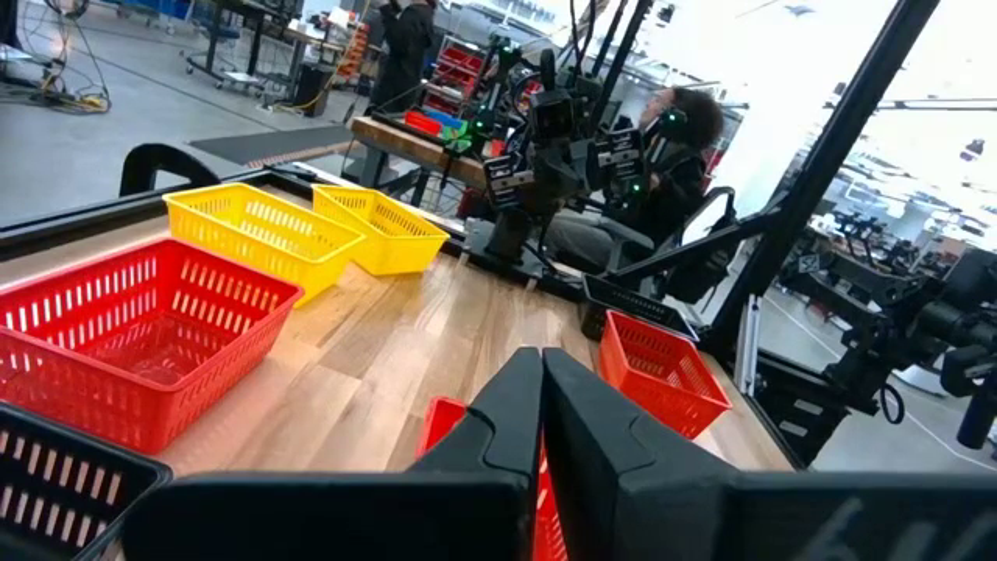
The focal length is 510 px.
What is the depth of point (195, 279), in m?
0.387
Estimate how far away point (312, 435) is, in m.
0.345
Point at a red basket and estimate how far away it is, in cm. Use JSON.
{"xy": [136, 332], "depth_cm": 35.8}
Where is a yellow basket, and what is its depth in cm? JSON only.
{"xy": [402, 243], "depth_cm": 60.1}
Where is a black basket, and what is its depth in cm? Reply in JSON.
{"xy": [73, 480], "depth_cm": 21.4}
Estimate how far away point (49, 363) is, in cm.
25.9
